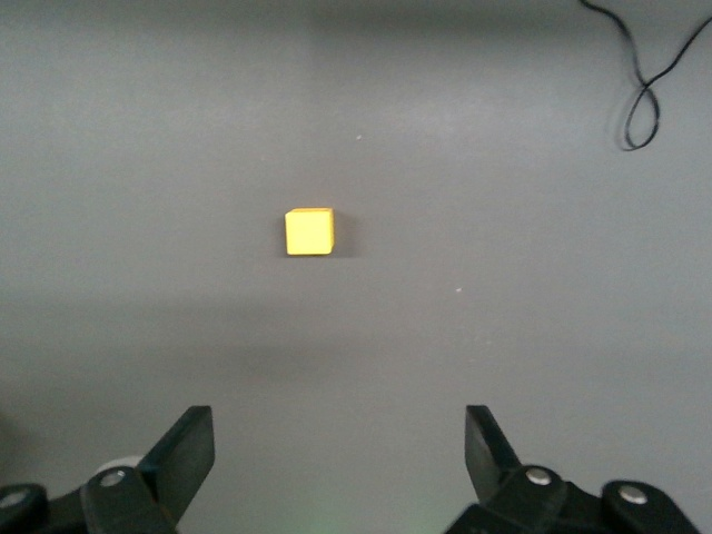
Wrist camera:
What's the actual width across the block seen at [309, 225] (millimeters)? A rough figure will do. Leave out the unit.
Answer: 55
